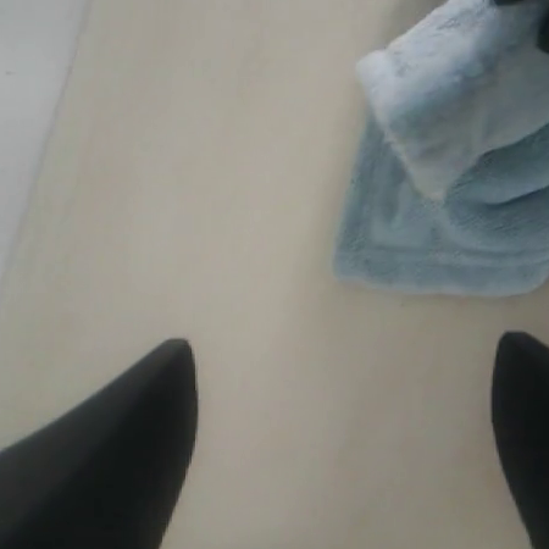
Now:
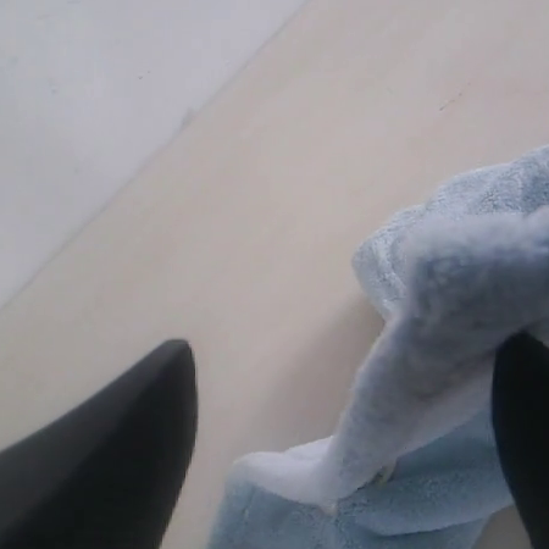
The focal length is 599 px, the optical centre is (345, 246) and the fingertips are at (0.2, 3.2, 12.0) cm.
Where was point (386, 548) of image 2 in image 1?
[502, 214]
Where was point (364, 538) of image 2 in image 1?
[477, 211]
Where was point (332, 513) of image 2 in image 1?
[440, 197]
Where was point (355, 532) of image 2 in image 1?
[467, 208]
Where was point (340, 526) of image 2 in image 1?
[451, 206]
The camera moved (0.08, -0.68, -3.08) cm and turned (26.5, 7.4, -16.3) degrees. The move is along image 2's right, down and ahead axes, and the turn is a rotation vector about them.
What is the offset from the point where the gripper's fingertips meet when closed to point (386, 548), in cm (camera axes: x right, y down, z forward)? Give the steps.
Same point in image 1: (502, 214)
Lens distortion: too large to triangulate
Estimated depth ~ 29.0 cm
Right of the camera = (x - centre x) * depth / focal length = (386 - 345) * 29.0 / 599 = 2.0 cm
Down from the camera = (y - centre y) * depth / focal length = (548 - 246) * 29.0 / 599 = 14.6 cm
From the fingertips = (right, down, depth) - fingertips = (2.0, 14.6, 29.0) - (0.2, 3.2, 12.0) = (1.8, 11.4, 17.0) cm
Would the fingertips close on that exact spot? no
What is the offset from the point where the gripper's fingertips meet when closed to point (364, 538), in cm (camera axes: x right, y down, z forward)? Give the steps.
Same point in image 1: (477, 211)
Lens distortion: too large to triangulate
Estimated depth ~ 29.5 cm
Right of the camera = (x - centre x) * depth / focal length = (364 - 345) * 29.5 / 599 = 0.9 cm
Down from the camera = (y - centre y) * depth / focal length = (538 - 246) * 29.5 / 599 = 14.4 cm
From the fingertips = (right, down, depth) - fingertips = (0.9, 14.4, 29.5) - (0.2, 3.2, 12.0) = (0.7, 11.2, 17.5) cm
Would the fingertips close on that exact spot? no
